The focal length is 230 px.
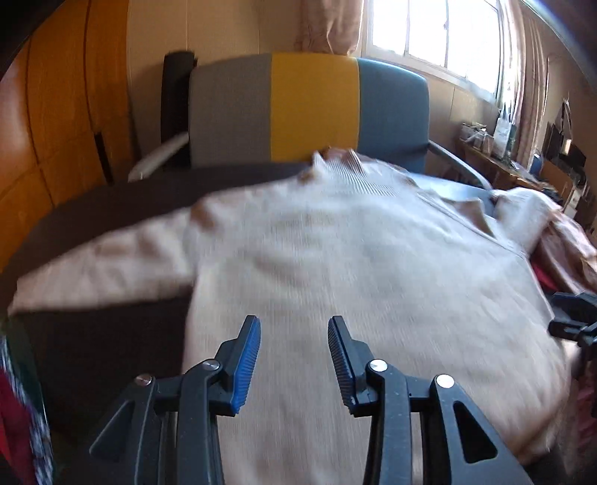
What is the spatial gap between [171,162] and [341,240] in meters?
1.022

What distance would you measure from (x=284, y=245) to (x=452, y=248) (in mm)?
241

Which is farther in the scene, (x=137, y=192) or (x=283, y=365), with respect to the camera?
(x=137, y=192)

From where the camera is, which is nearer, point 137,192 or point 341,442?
point 341,442

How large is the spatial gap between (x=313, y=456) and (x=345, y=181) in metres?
0.396

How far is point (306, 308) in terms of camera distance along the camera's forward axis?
21.7 centimetres

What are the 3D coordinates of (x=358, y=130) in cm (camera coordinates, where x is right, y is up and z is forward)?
(27.8, 55.4, 85.5)

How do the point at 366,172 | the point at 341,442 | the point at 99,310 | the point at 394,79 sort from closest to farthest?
the point at 341,442 → the point at 99,310 → the point at 366,172 → the point at 394,79

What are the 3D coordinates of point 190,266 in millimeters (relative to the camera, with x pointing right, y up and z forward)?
(-123, -9, 253)

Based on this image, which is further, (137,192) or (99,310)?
(137,192)

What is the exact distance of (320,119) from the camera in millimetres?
835

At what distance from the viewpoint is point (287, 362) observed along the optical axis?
0.181 metres

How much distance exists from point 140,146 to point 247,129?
0.795 metres

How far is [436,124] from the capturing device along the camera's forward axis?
1010 mm

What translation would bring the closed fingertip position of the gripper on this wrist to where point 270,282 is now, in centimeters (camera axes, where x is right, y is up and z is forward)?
(-2.4, 1.0, 10.6)

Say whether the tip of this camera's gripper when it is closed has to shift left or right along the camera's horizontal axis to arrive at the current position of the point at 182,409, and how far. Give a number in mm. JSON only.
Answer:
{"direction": "left", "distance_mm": 34}

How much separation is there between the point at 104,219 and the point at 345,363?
1.700ft

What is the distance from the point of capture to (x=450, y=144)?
1082 mm

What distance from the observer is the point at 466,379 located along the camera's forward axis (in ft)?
0.505

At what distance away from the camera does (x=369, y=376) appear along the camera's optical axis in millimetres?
74

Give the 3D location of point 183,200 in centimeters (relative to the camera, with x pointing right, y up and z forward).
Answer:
(-20.8, 10.9, 38.7)

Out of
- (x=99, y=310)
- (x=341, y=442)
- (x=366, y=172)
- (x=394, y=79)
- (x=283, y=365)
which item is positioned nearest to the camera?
(x=341, y=442)

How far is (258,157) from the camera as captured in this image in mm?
934

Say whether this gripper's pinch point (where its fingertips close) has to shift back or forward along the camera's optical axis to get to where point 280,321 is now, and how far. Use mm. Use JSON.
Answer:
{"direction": "forward", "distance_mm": 77}

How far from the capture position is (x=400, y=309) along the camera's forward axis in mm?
214

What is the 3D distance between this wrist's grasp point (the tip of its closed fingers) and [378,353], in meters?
0.104

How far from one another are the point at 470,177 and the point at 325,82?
0.694m
